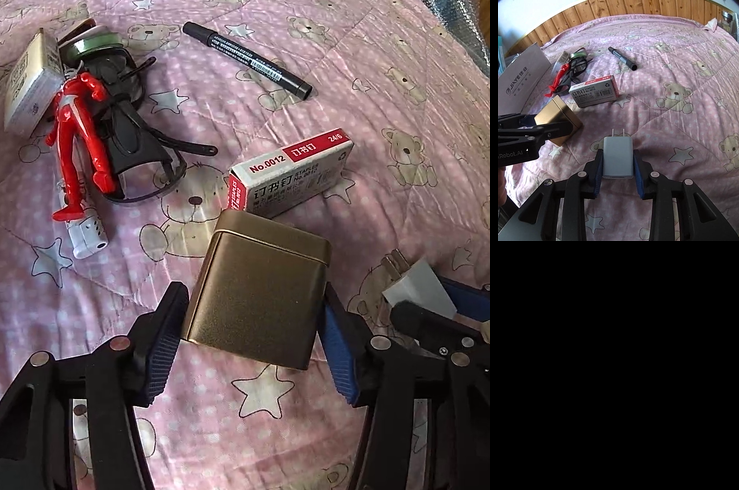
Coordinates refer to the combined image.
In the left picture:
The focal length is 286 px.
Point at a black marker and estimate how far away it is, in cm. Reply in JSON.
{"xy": [245, 57], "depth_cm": 21.2}
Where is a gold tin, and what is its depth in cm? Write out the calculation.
Position in the image: (263, 285)
Edge pixels: (200, 272), (322, 306)
Apparent size = √((322 - 200)² + (306 - 272)²) = 127 px
True size ≈ 4.5 cm
Depth = focal length · true size / apparent size = 286 · 4.5 / 127 = 10.1 cm
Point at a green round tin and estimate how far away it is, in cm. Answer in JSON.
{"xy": [94, 44], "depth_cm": 16.3}
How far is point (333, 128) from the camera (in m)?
0.204
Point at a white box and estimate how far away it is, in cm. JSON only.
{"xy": [29, 86], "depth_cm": 12.5}
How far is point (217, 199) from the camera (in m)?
0.159
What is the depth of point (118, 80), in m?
0.159
